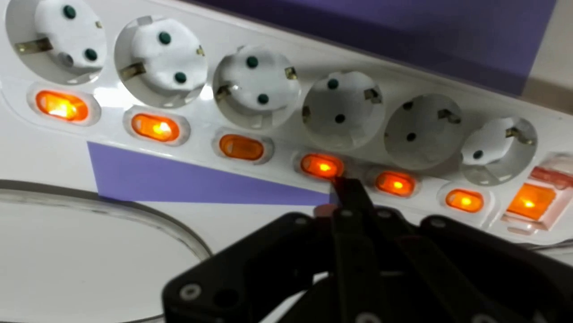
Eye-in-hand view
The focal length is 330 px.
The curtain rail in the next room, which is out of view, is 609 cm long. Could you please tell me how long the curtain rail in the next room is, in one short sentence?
The curtain rail is 609 cm long.
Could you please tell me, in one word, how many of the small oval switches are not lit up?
One
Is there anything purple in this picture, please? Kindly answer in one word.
Yes
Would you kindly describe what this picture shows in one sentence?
A white power strip with a row of round sockets and orange switches, most of them glowing, lies on a white and purple surface, with a black gripper reaching in from the bottom.
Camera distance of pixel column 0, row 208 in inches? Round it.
Roughly 8 in.
